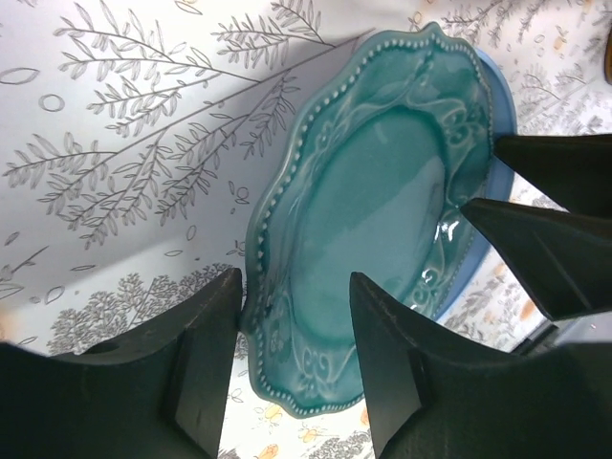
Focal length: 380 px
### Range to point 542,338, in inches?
21.7

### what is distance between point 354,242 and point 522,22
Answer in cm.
19.4

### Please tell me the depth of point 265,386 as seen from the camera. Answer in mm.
156

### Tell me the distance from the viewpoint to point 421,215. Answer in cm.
23.3

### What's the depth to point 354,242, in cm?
19.7

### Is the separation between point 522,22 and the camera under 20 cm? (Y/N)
N

